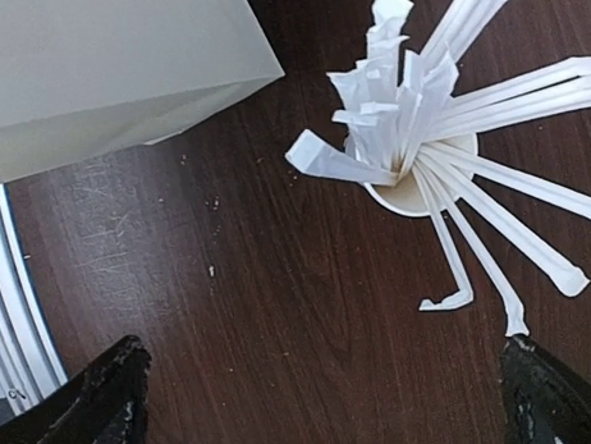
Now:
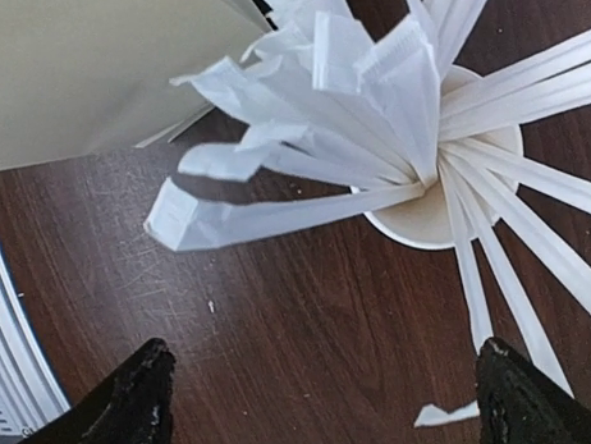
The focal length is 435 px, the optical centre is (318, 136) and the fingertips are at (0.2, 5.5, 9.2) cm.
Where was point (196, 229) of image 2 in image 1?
[317, 161]
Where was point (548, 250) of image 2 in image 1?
[494, 213]
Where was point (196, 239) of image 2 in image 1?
[314, 168]
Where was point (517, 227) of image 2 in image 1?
[473, 202]
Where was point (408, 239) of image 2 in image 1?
[395, 208]
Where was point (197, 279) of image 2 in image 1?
[201, 247]
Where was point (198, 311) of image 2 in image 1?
[200, 275]
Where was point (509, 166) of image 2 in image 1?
[466, 162]
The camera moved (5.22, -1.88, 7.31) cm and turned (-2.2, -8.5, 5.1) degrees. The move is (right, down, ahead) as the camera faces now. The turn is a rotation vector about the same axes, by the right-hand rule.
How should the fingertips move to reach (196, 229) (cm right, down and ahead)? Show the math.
In image 1: (317, 161)
Lens distortion: small
Corrected for the turn = (317, 161) rotated by (2.2, 8.5, -5.1) degrees = (383, 142)
Shift in x = 383 − 196 = 187 px
Pixels from centre = 383 − 318 = 65 px
Depth = (focal length × move right − pixels from centre × move ahead) ÷ shift = (435 × 5.22 − 65 × 7.31) ÷ 187 = (2270.7 − 475.15) ÷ 187 = 1795.55 ÷ 187 = 9.6 cm
Right of the camera ≈ -2.8 cm
Down from the camera ≈ 2.2 cm
Offset = (right, down, depth) − fingertips = (-2.8, 2.2, 9.6) − (0.2, 5.5, 9.2) = (-3.0, -3.3, 0.4) cm
Is that point where the fingertips would close? no
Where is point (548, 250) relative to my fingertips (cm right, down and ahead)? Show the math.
In image 1: (494, 213)
Lens distortion: too large to triangulate
Estimated depth ≈ 15.7 cm
Right of the camera ≈ 9.4 cm
Down from the camera ≈ 4.7 cm
Offset = (right, down, depth) − fingertips = (9.4, 4.7, 15.7) − (0.2, 5.5, 9.2) = (9.2, -0.8, 6.5) cm
Is that point where the fingertips would close? no
